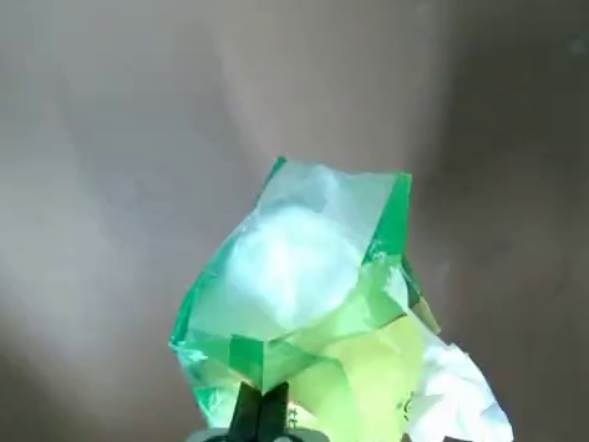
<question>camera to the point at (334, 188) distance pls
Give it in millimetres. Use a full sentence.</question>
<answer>The point at (334, 188) appears at a camera distance of 169 millimetres.</answer>
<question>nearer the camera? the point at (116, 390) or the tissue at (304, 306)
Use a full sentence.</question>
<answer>Between the point at (116, 390) and the tissue at (304, 306), the lens is nearest to the tissue at (304, 306).</answer>
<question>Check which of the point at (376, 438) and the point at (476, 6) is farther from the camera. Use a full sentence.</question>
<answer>Out of the point at (376, 438) and the point at (476, 6), the one further from the camera is the point at (476, 6).</answer>
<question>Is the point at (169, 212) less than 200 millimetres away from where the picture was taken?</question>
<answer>no</answer>
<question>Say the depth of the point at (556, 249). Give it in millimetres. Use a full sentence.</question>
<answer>The distance between the camera and the point at (556, 249) comes out to 332 millimetres.</answer>
